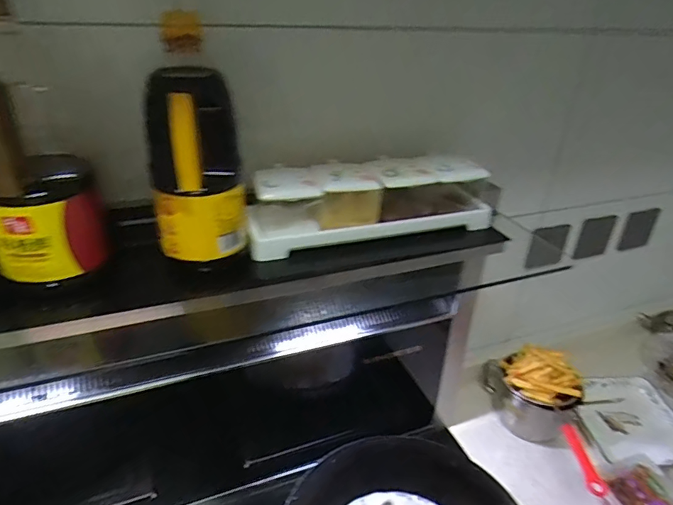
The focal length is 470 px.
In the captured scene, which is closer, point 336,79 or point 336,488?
point 336,79

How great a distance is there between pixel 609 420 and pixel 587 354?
167 mm

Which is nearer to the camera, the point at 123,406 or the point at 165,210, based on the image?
the point at 165,210

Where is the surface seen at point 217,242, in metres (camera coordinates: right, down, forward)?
(-0.120, -0.010, 0.471)

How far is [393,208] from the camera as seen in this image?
573mm

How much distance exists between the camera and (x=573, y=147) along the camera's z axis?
2.786 feet

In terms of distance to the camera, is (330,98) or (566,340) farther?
(566,340)

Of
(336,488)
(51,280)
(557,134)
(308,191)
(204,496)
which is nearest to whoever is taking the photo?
(51,280)

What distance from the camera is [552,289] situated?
99.4 cm

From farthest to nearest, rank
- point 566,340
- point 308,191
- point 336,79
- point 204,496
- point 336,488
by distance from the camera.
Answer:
point 566,340, point 204,496, point 336,488, point 336,79, point 308,191

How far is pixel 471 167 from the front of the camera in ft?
1.911

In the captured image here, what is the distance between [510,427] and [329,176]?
2.078ft

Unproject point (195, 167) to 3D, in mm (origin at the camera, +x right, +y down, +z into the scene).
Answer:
(-132, -80, 435)

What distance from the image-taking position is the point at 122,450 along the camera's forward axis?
2.471 ft

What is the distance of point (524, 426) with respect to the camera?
0.859 metres

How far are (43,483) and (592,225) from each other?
1.028 meters

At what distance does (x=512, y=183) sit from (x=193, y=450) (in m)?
0.903

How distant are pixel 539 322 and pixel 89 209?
912 millimetres

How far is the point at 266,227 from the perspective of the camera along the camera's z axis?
0.545 metres

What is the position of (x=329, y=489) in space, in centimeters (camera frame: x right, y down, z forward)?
(-1.1, 34.9, 68.7)

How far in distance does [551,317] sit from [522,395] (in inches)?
10.56

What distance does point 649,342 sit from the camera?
99.6cm

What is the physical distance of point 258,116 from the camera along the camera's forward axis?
610 millimetres
